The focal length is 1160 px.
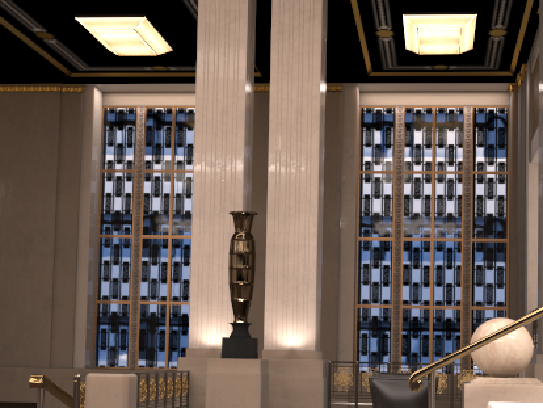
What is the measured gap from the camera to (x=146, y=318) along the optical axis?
76.6 feet

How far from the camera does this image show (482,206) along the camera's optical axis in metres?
22.7

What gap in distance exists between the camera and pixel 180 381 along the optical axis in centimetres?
1479

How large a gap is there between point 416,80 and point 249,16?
22.2 feet

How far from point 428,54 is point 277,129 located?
5.99m

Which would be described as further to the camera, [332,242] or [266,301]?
[332,242]

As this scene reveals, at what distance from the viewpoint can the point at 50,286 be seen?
23033 millimetres

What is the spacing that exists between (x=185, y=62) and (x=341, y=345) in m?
6.15

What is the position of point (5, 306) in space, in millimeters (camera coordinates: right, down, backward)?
(-5255, 2040, -23103)

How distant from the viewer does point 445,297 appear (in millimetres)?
22559

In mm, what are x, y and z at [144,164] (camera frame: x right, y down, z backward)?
(-2567, -788, -23771)

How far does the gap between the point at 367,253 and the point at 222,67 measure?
7.77 metres

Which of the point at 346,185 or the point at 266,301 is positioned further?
the point at 346,185

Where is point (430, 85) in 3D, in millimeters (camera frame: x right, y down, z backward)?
(3127, -2304, -22686)

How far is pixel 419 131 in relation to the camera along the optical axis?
908 inches

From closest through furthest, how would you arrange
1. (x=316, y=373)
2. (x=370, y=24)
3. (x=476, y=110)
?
1. (x=316, y=373)
2. (x=370, y=24)
3. (x=476, y=110)

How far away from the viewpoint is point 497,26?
19139 mm

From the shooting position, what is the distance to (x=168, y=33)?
66.4 feet

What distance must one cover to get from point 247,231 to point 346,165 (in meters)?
8.42

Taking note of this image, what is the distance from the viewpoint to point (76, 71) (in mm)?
23093

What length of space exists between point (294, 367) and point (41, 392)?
5276 millimetres

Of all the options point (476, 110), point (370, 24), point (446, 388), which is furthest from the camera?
point (476, 110)

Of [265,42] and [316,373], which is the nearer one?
[316,373]
